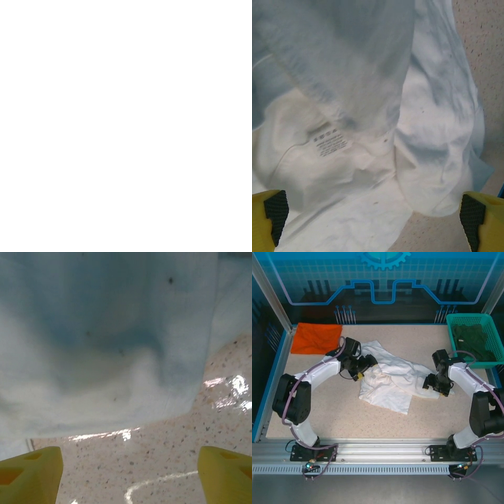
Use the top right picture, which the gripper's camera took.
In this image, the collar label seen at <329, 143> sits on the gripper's left.
